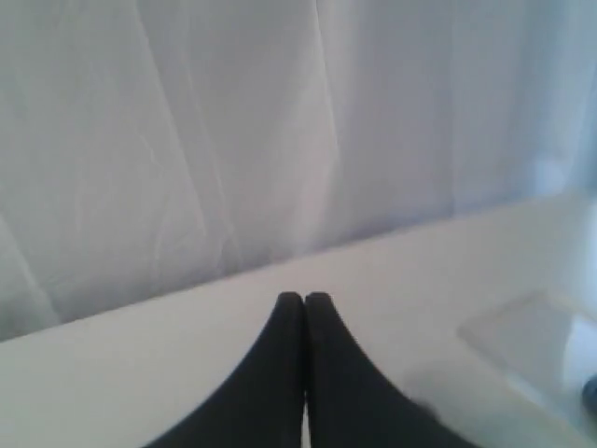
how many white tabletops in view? just one
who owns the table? can't tell from a photo
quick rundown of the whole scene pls A blurry view of a pale table with a light, draped sheet or curtain behind it. A dark pointed shape, likely the gripper, sticks up from the bottom edge. At the lower right there's a pale flat item with something dark at the edge of the frame.
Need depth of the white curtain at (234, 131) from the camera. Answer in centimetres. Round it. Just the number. 69
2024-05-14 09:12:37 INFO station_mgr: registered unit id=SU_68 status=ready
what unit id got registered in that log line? The registered unit id is SU_68.
